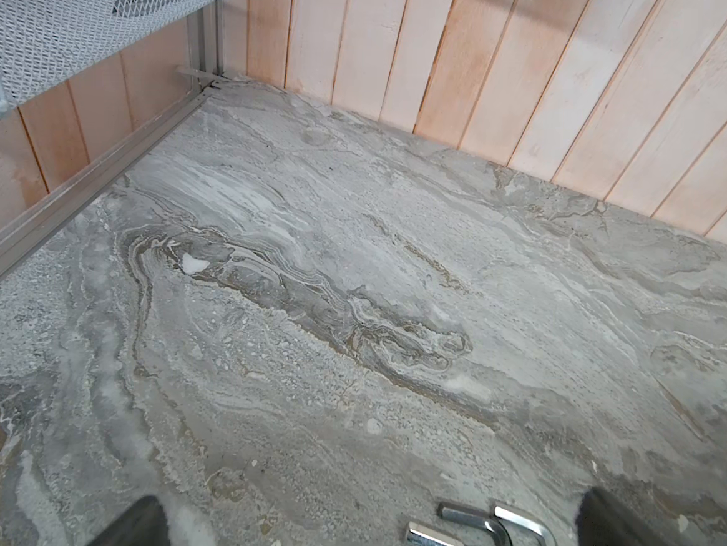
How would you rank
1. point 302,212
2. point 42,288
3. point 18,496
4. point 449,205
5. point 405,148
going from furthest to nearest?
point 405,148
point 449,205
point 302,212
point 42,288
point 18,496

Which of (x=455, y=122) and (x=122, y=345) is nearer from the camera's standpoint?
(x=122, y=345)

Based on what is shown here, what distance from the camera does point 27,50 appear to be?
0.194 meters

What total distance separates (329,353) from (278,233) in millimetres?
122

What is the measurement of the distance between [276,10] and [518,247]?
1.326ft

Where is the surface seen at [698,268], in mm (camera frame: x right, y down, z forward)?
(397, -4, 488)

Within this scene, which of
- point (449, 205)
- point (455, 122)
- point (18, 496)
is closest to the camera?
point (18, 496)

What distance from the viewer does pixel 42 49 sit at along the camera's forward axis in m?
0.203

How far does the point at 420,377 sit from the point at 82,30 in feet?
0.931

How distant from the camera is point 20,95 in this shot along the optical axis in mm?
197

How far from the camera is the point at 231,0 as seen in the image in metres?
0.539

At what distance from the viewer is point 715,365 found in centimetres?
38.4

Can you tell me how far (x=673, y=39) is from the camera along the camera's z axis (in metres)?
0.456

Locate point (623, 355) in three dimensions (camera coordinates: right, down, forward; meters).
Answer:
(0.231, 0.069, 0.367)

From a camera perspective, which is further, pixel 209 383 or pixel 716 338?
pixel 716 338

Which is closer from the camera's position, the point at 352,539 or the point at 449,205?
the point at 352,539

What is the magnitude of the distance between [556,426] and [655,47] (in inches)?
16.49

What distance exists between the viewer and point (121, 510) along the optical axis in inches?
8.67

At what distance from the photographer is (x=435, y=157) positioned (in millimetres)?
524

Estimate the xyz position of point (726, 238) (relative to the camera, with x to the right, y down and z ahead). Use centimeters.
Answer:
(49.9, -4.3, 56.6)

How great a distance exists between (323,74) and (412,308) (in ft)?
1.187

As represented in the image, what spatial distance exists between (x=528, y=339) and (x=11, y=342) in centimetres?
37.2

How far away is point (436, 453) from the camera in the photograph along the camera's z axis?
274mm
